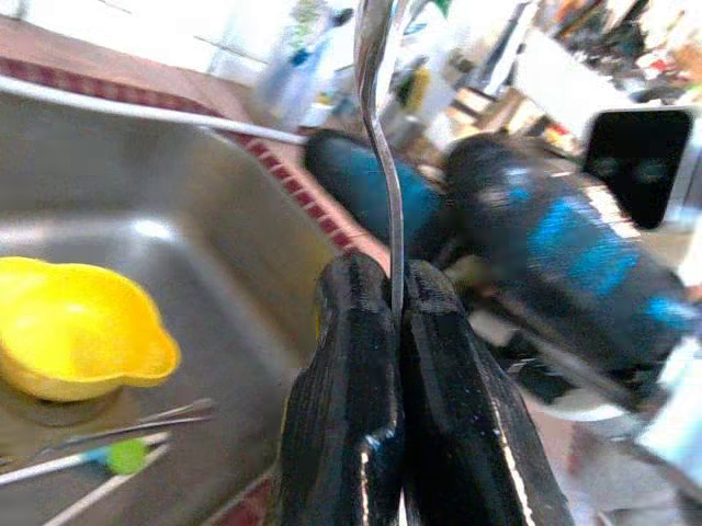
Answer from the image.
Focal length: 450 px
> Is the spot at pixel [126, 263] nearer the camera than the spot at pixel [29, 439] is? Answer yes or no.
no
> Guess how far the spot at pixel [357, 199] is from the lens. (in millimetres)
147 millimeters
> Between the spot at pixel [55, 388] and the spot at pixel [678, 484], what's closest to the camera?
the spot at pixel [678, 484]
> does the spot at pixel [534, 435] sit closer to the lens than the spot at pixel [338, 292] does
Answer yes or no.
yes
